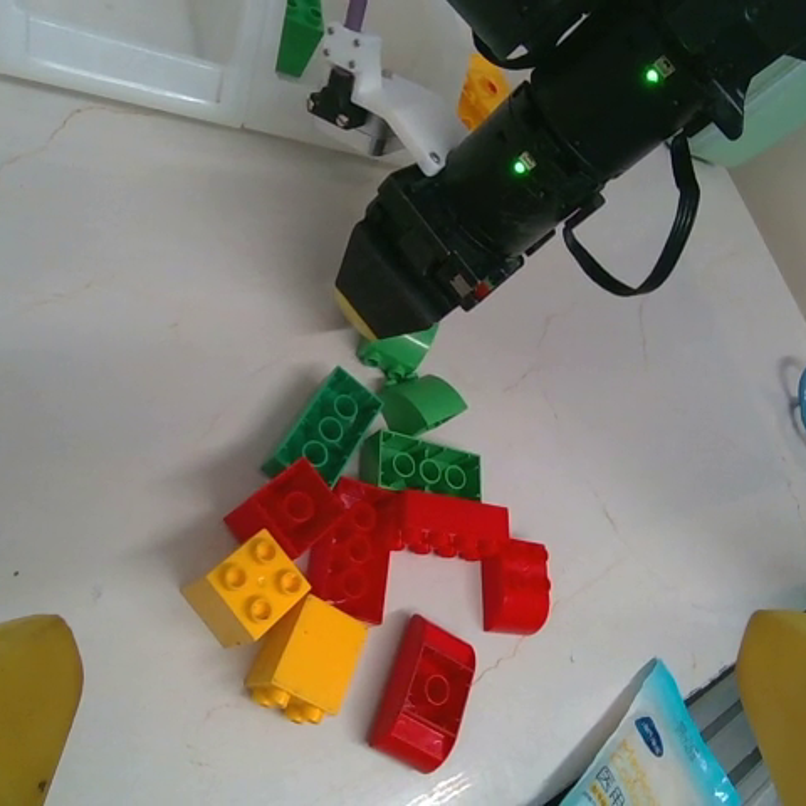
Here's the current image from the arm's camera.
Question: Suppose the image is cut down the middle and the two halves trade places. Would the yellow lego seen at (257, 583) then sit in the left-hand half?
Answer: no

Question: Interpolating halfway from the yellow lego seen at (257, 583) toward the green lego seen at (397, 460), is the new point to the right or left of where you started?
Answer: right

